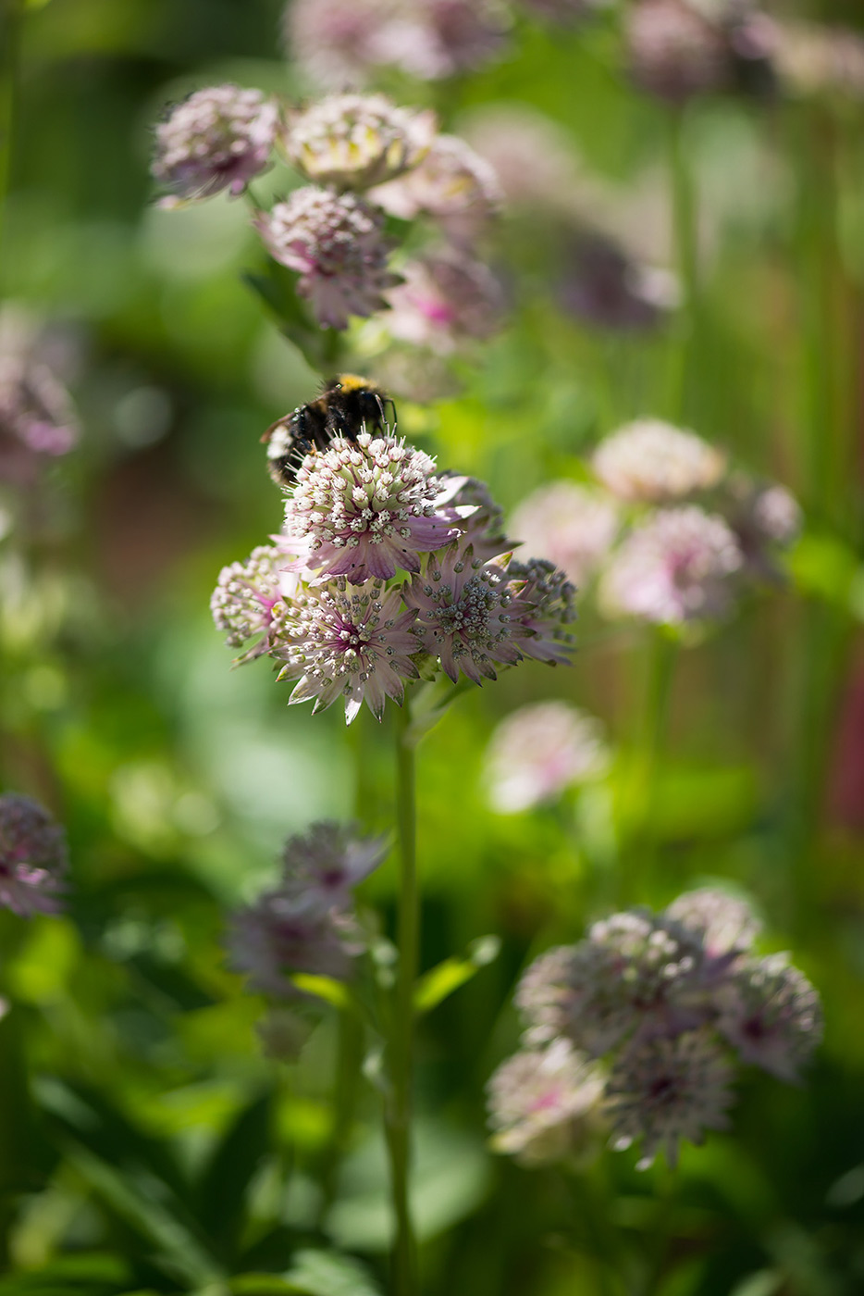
To grasp the clustered florets at (353, 572), what opening width is needed?
(A) 22 cm
(B) 3 cm
(C) 6 cm
(D) 12 cm
(C) 6 cm

In this image, is the flower umbel at (365, 509) narrower than 1 cm?
(A) No
(B) Yes
(A) No

What's the white flower bud cluster at (653, 1027)'s width?
(A) 6 cm
(B) 4 cm
(A) 6 cm

